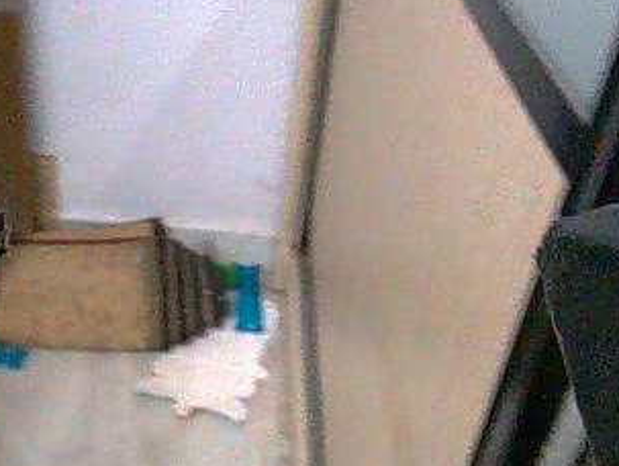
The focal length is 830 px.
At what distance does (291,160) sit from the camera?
3.838ft

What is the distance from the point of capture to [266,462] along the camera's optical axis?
1016 millimetres

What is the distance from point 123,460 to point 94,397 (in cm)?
10.1

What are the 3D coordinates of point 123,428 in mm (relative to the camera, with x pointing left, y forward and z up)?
(230, 1021, -241)

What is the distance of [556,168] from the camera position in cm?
32.9

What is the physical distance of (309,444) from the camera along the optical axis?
36.89 inches

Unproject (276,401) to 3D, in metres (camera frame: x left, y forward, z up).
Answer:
(0.044, 1.087, -0.216)

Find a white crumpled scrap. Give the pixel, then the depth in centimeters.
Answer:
[207,373], 110.3 centimeters

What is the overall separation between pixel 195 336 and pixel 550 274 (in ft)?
3.493

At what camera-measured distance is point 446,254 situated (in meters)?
0.473

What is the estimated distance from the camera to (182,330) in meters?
1.130

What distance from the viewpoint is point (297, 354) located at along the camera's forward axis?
104.7 centimetres

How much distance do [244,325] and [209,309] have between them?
5.5 cm

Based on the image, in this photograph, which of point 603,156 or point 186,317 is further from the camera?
point 186,317

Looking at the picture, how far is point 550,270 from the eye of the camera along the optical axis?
4.21 inches

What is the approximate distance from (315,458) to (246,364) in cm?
23.2
